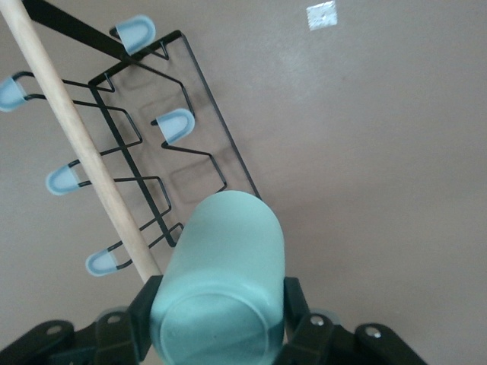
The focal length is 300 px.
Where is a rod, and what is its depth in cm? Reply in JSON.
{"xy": [75, 136], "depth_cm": 17.2}
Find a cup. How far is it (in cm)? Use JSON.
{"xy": [221, 281], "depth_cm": 11.6}
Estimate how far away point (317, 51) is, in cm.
32.2
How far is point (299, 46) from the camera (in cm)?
32.3
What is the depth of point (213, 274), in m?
0.118
